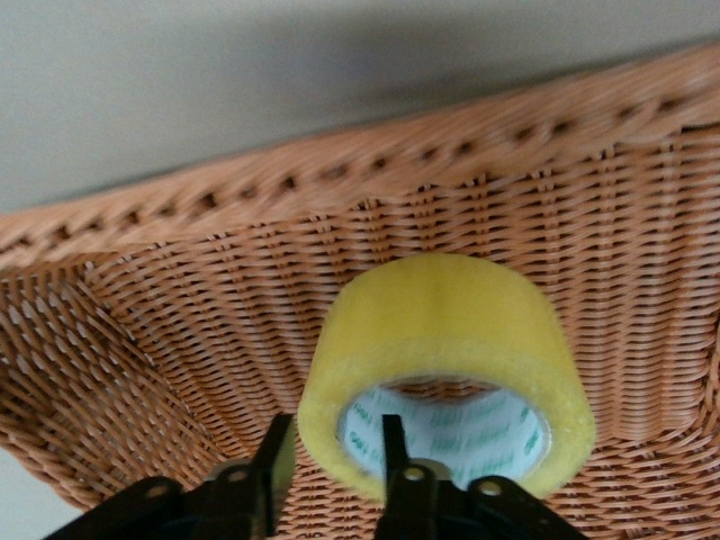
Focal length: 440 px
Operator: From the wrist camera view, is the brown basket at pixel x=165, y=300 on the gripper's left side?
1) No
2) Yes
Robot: 2)
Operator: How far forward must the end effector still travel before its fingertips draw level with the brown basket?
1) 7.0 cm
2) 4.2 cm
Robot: 2)
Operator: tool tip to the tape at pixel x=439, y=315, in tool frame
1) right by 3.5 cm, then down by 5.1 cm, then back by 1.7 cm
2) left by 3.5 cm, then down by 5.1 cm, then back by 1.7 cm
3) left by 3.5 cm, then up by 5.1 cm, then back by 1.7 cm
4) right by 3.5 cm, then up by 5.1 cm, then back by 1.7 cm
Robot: 4)
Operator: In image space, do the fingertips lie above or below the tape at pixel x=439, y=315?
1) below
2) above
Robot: 1)
